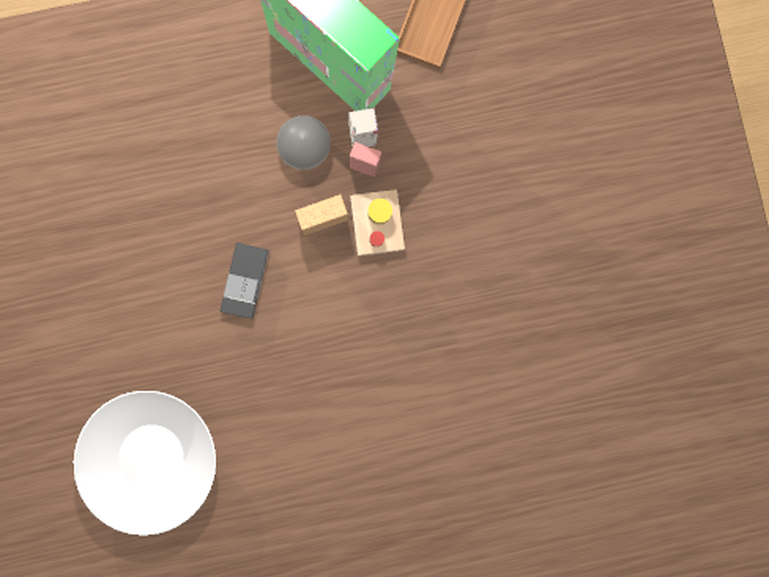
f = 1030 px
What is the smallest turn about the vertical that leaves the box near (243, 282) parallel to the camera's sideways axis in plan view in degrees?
77°
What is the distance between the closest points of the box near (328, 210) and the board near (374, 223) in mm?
6 mm
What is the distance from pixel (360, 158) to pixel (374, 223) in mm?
84 mm
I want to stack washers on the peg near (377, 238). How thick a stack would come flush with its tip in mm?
17 mm
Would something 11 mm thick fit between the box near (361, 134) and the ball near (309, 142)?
Yes
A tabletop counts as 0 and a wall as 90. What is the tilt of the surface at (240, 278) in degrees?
0°
